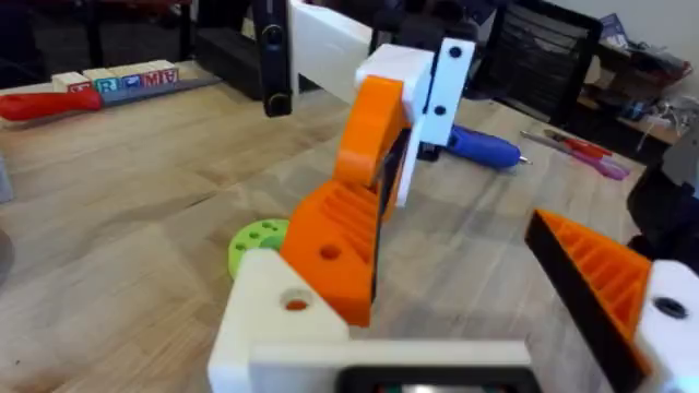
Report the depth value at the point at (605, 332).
About 11.3 cm.
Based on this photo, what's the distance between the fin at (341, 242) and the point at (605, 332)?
About 8.2 cm.
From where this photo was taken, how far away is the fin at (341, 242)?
About 13.5 cm.
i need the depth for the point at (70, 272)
About 31.4 cm.
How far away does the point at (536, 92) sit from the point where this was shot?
About 168.1 cm.
